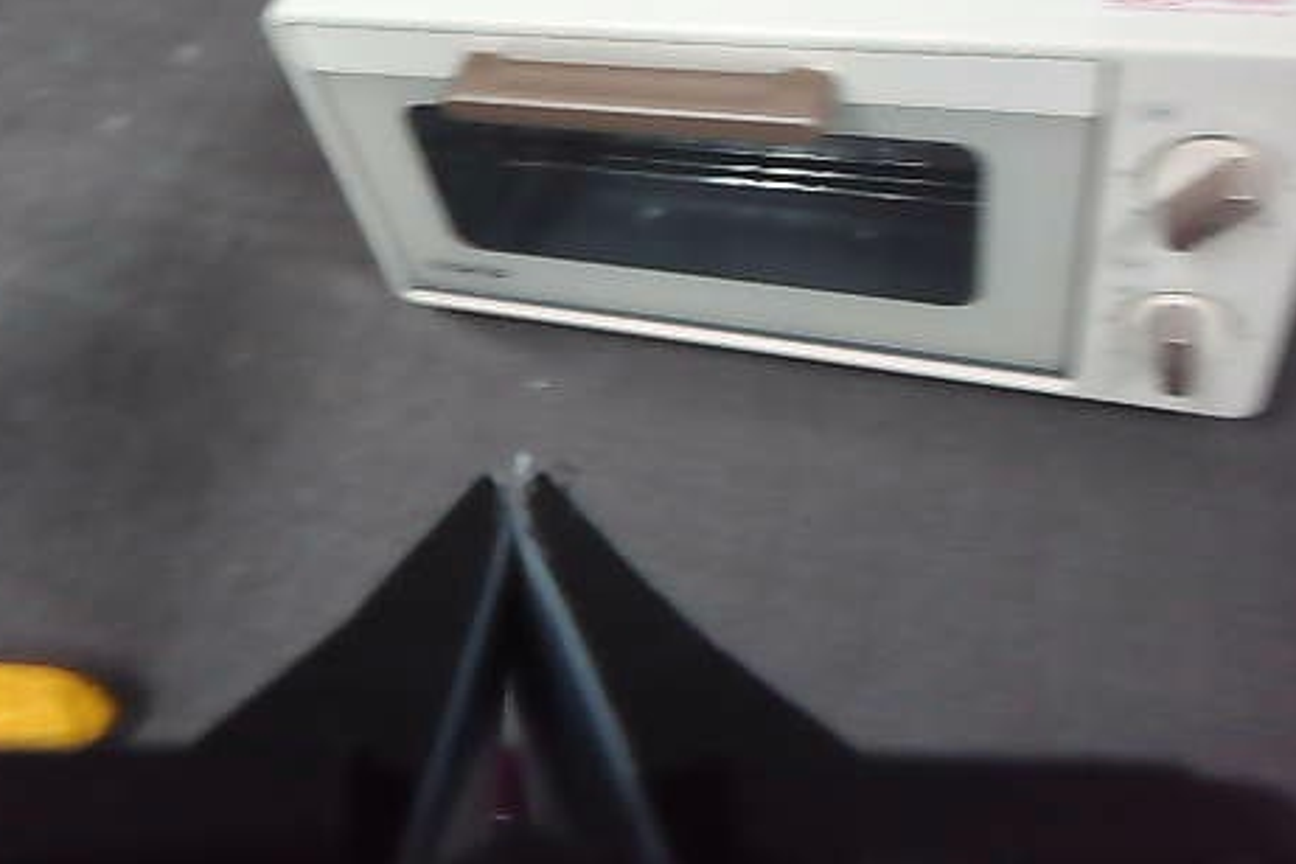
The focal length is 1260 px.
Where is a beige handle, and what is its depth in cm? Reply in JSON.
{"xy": [741, 108], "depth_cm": 40.6}
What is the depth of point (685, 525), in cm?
52.4
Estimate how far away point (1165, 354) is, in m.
0.45
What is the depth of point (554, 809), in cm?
10.5
